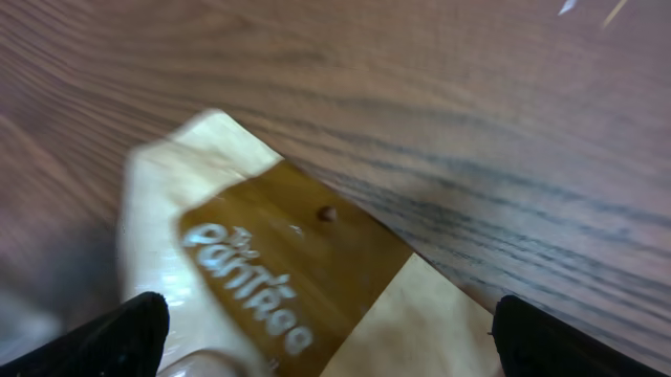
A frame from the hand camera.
Is the gripper pointing at the brown printed label tightly enough, meaning within 0.01 m? Yes or no?
Answer:
No.
The brown printed label — how far ahead of the fingertips along the approach axis? In meters, please. Tell me briefly.
Answer:
About 0.047 m, forward only.
